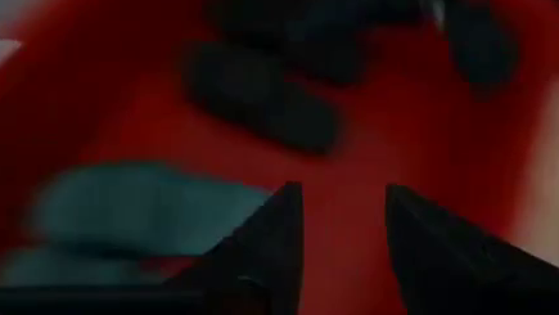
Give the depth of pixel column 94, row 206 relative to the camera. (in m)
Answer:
0.459 m
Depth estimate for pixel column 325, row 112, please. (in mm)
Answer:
537 mm
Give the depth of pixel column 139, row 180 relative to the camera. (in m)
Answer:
0.476 m
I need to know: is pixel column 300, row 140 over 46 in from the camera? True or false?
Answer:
False
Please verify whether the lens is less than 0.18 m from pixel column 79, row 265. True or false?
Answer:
False
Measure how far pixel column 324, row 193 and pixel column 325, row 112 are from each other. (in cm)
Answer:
10.4 cm
